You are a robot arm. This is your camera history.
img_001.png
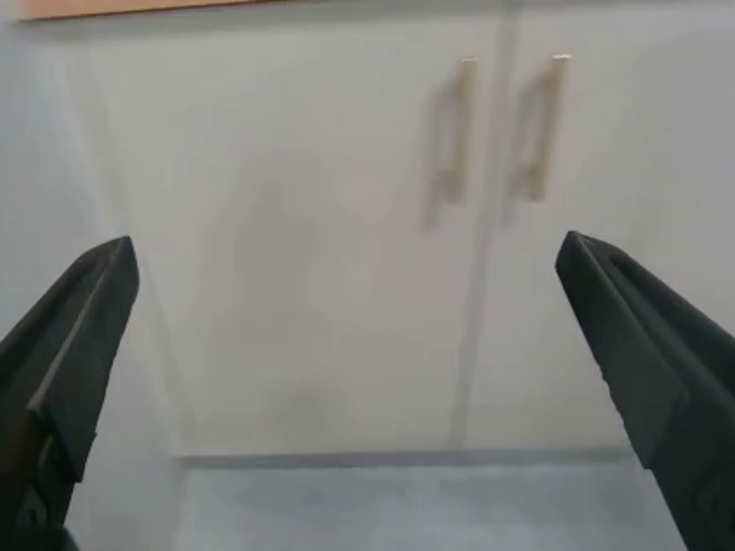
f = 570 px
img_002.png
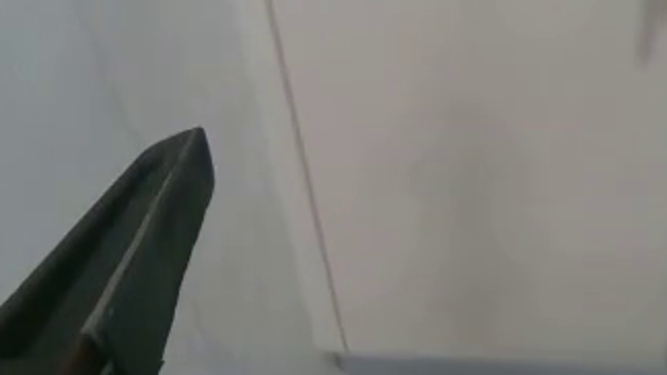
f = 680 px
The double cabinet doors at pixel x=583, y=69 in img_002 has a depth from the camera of 589 millimetres.
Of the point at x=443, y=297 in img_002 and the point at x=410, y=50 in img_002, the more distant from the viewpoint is the point at x=443, y=297 in img_002.
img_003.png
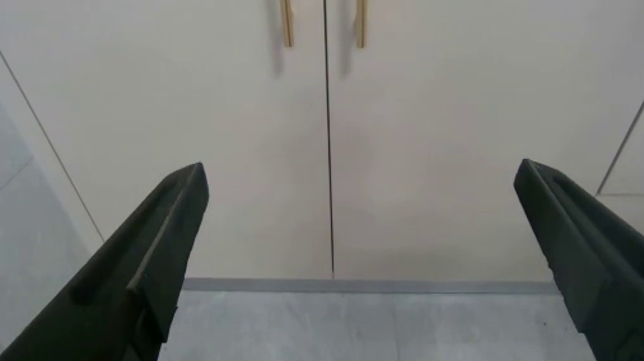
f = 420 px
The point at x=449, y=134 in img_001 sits 576 millimetres from the camera.
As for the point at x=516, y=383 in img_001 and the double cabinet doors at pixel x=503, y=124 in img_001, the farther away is the point at x=516, y=383 in img_001.
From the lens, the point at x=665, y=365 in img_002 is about 772 millimetres away.
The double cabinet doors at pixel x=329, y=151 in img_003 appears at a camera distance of 587 millimetres.
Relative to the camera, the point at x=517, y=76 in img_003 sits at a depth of 511 millimetres.
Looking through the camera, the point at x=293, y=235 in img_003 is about 694 millimetres away.
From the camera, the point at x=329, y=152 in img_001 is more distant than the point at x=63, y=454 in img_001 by 487 millimetres.
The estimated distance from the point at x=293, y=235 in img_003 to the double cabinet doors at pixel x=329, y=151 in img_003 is 180 millimetres.
